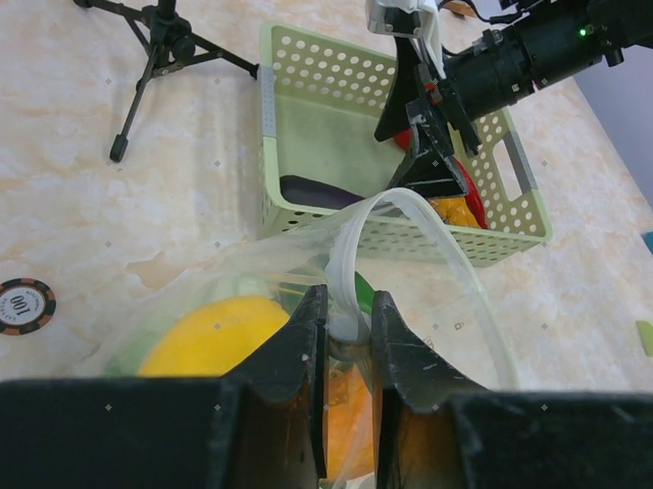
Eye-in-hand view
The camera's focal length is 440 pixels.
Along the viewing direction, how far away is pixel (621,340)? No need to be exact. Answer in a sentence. From the lens, pixel (621,340) is about 526 millimeters away.
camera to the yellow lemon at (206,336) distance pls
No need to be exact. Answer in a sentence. The yellow lemon at (206,336) lies at roughly 189 millimeters from the camera.
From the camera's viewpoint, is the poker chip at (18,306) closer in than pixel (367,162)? yes
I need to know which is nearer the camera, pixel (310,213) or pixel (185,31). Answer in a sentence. When pixel (310,213) and pixel (185,31) are compared by distance to the camera, the closer is pixel (310,213).
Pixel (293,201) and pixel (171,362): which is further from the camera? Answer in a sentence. Between pixel (293,201) and pixel (171,362), the object deeper in the scene is pixel (293,201).
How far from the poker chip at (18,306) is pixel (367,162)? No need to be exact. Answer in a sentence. The estimated distance from the poker chip at (18,306) to pixel (367,162) is 344 millimeters.
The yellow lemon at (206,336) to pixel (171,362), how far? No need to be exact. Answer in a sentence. The segment joining the yellow lemon at (206,336) and pixel (171,362) has a length of 18 millimeters.
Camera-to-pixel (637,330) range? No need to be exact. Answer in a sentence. In this image, the depth of pixel (637,330) is roughly 548 millimeters.
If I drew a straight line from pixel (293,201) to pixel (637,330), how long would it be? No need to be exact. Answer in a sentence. As the crow flies, pixel (293,201) to pixel (637,330) is 489 millimeters.
